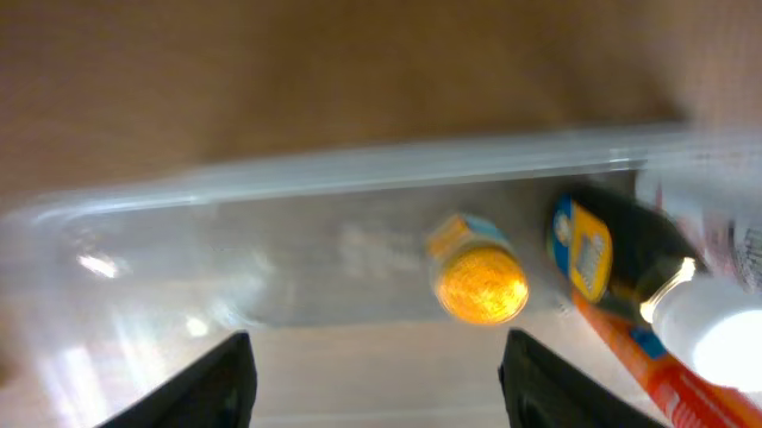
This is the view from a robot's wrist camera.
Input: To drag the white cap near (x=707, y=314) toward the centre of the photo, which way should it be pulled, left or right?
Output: left
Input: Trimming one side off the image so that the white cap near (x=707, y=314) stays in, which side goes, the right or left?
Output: left
